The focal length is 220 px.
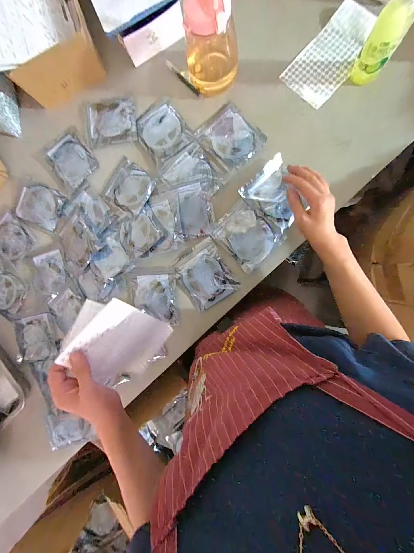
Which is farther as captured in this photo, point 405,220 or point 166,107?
point 166,107

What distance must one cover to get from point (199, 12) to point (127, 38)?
0.789 ft

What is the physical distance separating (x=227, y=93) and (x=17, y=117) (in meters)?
0.60

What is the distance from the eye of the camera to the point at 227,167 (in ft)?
1.79

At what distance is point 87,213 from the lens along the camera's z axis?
588 mm

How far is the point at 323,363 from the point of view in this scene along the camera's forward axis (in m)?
0.22

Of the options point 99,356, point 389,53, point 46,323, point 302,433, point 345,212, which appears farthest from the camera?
point 345,212

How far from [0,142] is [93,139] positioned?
0.930ft

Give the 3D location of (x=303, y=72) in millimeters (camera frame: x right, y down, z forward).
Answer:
(236, -496, 534)

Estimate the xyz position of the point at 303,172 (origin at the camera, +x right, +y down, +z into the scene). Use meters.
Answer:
(0.180, -0.194, 0.408)

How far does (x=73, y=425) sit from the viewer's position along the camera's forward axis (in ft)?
1.93

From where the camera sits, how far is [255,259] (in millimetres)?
529

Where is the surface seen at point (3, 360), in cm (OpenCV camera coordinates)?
(-56.6, 23.4, 60.9)

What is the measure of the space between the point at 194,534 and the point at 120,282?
500mm

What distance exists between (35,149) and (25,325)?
0.51 metres

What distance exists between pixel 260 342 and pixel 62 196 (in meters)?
0.65

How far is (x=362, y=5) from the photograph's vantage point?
504mm

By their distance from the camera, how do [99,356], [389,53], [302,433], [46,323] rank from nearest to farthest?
[302,433], [99,356], [389,53], [46,323]

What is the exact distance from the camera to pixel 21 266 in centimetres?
62.7

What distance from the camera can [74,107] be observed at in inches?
24.12

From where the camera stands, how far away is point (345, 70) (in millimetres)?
518

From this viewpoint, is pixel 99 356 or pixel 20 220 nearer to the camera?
pixel 99 356

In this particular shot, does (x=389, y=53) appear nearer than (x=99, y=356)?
No
